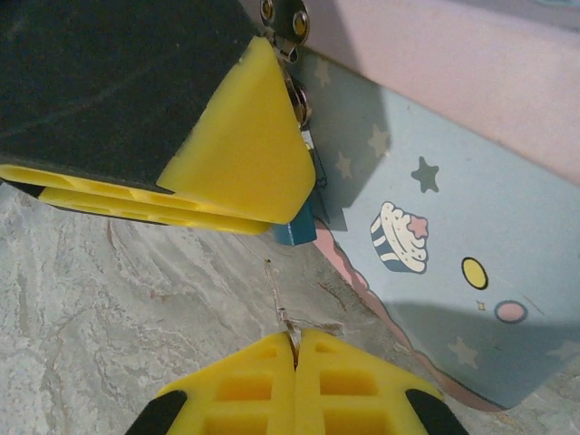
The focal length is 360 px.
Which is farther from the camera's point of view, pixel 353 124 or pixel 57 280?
pixel 57 280

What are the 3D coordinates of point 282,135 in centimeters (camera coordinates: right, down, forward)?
(-0.2, -1.7, 7.5)

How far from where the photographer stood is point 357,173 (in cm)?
8.3

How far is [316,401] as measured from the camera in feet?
0.200

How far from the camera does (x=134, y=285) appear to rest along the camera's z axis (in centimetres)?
18.4

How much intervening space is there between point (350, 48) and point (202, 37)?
2.8 cm

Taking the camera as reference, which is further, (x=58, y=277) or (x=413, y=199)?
(x=58, y=277)

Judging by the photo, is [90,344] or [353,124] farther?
[90,344]

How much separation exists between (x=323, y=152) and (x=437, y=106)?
0.037m

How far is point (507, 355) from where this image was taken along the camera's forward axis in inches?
2.62

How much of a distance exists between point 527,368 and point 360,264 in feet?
0.139

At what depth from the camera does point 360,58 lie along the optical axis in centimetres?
6.8

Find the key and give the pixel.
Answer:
(285,317)

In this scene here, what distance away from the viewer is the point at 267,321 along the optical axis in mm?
157

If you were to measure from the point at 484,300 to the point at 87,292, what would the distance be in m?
0.193

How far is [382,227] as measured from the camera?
8.2 centimetres

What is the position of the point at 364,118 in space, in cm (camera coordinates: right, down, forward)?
(1.6, -2.1, 7.5)

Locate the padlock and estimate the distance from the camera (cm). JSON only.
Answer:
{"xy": [294, 232], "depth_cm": 9.4}

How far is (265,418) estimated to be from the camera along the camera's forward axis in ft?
0.190
